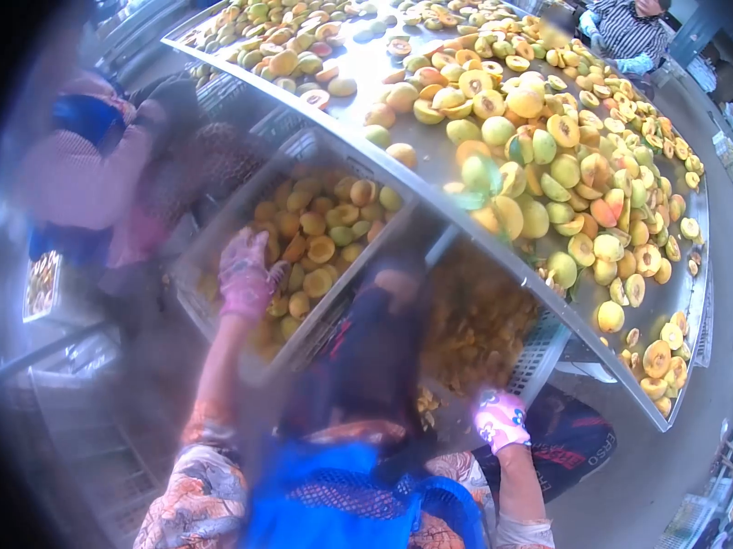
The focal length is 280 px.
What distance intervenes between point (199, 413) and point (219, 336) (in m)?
0.12

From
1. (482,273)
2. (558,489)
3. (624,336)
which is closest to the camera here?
(558,489)

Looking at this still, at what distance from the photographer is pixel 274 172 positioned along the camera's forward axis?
2.129ft

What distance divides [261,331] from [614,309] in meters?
0.68

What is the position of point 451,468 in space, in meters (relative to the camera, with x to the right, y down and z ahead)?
(0.118, 0.294, 0.337)

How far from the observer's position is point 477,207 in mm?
350

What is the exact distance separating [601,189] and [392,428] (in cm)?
53.6

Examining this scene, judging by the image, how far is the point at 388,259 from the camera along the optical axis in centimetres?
53.7

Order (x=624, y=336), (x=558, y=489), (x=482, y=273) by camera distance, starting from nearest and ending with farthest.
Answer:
(x=558, y=489), (x=624, y=336), (x=482, y=273)

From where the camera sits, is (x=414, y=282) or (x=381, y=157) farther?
(x=381, y=157)

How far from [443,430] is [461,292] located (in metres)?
0.40

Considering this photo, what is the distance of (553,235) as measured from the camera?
410mm

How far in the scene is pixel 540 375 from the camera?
466 millimetres

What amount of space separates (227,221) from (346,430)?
1.693ft

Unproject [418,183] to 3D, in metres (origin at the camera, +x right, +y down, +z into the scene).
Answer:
(0.071, -0.131, 0.381)

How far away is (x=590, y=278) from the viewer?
1.220 feet

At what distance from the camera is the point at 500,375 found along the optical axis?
1.892ft

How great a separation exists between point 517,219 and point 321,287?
415mm

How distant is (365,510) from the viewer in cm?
18.0

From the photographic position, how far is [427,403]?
2.262 feet

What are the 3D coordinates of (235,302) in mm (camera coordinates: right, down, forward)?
(-196, 40, 384)

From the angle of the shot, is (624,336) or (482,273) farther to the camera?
(482,273)
